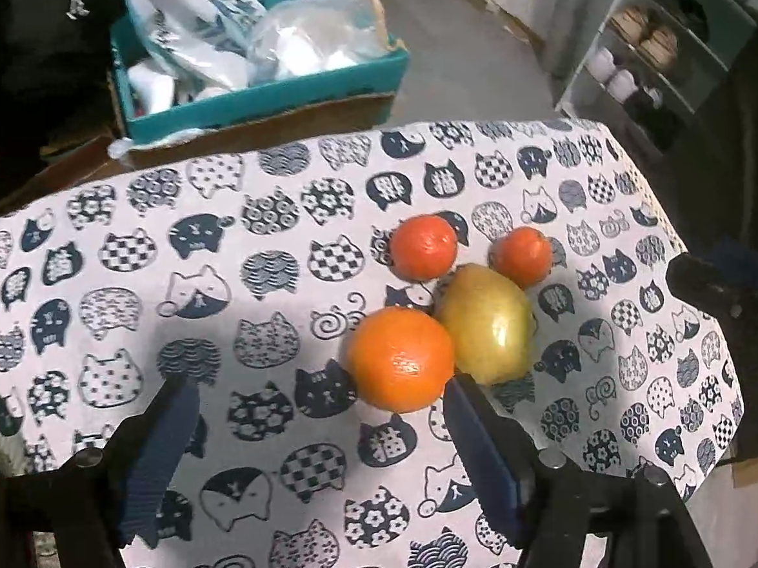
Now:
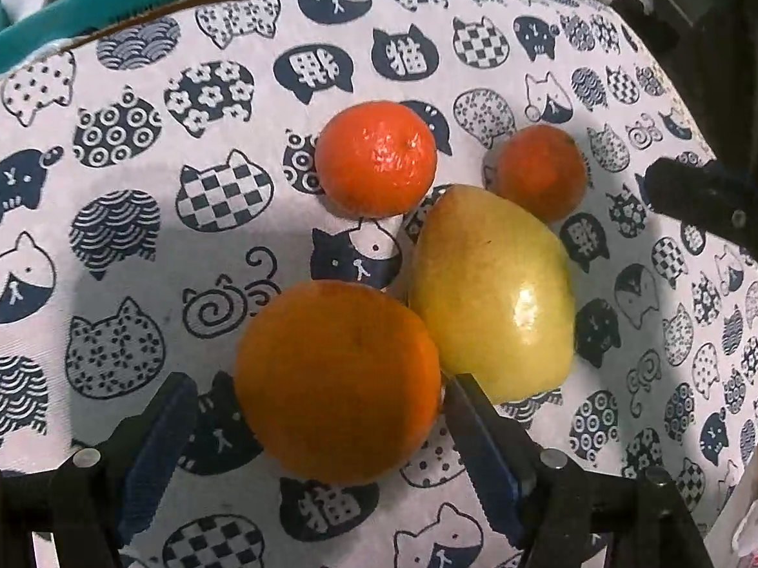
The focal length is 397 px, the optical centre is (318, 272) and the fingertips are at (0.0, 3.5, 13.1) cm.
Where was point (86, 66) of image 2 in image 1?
[251, 168]
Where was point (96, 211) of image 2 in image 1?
[258, 261]
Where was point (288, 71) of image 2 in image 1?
[374, 189]
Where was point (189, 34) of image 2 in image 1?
[316, 158]
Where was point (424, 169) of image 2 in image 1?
[450, 254]
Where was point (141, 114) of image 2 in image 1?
[286, 205]
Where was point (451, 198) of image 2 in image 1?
[465, 273]
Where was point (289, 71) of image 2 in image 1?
[374, 189]
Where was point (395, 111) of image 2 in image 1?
[435, 220]
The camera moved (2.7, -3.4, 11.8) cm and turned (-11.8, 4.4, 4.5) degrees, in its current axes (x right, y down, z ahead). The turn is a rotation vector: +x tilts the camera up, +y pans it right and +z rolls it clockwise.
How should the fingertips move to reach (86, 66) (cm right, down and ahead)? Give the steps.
Same point in image 1: (251, 168)
Lens distortion: too large to triangulate
Depth by eye ~ 14.2 cm
Right of the camera ~ -10.7 cm
Down from the camera ~ -9.5 cm
From the fingertips = (right, down, depth) - fingertips = (-10.7, -9.5, 14.2) - (0.0, 3.5, 13.1) = (-10.7, -13.0, 1.1) cm
Would the fingertips close on that exact spot? no
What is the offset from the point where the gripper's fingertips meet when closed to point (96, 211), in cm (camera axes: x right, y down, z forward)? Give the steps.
Same point in image 1: (258, 261)
Lens distortion: too large to triangulate
Depth by eye ~ 14.5 cm
Right of the camera ~ -9.2 cm
Down from the camera ~ -2.5 cm
From the fingertips = (right, down, depth) - fingertips = (-9.2, -2.5, 14.5) - (0.0, 3.5, 13.1) = (-9.2, -6.0, 1.4) cm
Would the fingertips close on that exact spot? no
